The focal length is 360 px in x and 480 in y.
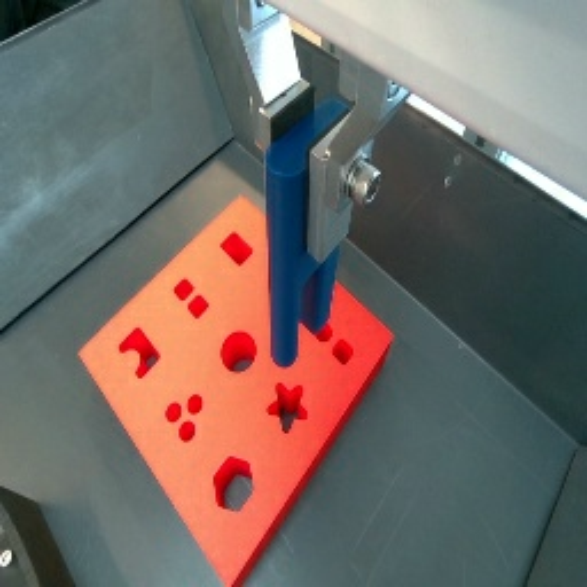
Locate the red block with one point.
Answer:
[218, 379]

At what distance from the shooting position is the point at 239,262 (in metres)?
0.44

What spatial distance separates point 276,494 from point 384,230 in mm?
265

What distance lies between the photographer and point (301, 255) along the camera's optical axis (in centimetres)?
14.4

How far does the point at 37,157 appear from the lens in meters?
0.44

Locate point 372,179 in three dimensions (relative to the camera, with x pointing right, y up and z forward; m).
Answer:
(0.027, 0.027, 0.112)

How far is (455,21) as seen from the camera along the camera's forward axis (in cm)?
6.4

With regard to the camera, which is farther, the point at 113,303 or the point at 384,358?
the point at 113,303

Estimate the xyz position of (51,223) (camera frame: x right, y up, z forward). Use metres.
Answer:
(-0.299, 0.066, 0.450)

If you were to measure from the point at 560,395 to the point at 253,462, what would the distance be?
31.4 cm

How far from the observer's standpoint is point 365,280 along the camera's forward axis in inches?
17.89

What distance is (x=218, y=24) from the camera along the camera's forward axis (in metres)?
0.51

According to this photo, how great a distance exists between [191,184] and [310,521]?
0.38 m

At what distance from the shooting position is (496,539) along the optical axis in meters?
0.33

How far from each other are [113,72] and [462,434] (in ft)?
1.81

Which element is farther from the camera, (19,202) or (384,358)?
(19,202)

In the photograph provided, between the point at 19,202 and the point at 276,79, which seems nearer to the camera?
the point at 276,79

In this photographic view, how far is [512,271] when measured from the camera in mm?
354
